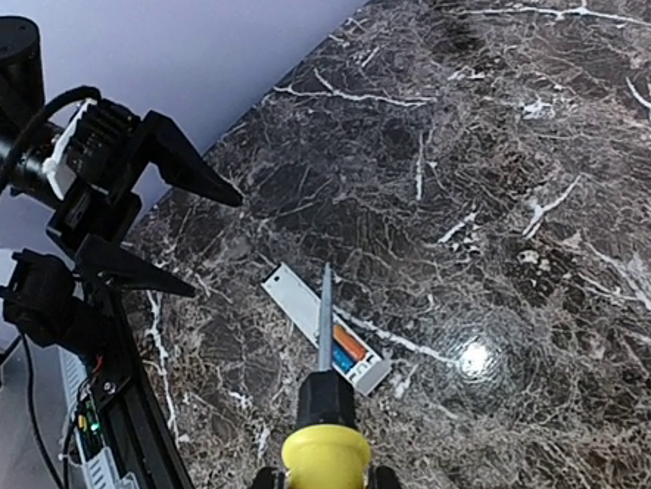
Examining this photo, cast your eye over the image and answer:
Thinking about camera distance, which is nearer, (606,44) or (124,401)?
(606,44)

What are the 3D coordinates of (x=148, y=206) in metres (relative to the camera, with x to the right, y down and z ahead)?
(-0.266, -0.055, 0.724)

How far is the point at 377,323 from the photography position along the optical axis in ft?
1.310

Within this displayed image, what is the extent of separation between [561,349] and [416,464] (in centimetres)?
12.4

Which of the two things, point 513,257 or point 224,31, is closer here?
point 513,257

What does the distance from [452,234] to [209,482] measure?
294mm

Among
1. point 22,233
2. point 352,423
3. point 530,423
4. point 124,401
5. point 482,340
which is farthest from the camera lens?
point 22,233

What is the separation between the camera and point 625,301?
299 mm

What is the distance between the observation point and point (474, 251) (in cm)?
38.8

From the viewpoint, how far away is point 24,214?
65.8cm

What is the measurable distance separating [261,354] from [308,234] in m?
0.128

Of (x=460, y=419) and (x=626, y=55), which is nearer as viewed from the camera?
(x=460, y=419)

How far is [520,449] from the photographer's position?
28.6 cm

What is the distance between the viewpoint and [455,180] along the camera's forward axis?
43.8 cm

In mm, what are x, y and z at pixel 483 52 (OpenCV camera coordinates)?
(176, -212, 513)

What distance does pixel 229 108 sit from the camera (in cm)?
74.0

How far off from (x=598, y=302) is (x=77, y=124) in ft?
1.114

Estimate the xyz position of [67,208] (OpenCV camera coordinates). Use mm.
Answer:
(-161, -22, 286)

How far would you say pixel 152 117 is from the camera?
31.5 cm

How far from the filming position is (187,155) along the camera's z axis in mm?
324

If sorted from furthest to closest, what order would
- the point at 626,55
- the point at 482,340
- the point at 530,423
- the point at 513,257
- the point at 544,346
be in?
the point at 626,55 → the point at 513,257 → the point at 482,340 → the point at 544,346 → the point at 530,423

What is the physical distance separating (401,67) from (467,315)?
343 millimetres

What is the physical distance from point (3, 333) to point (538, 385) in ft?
2.587
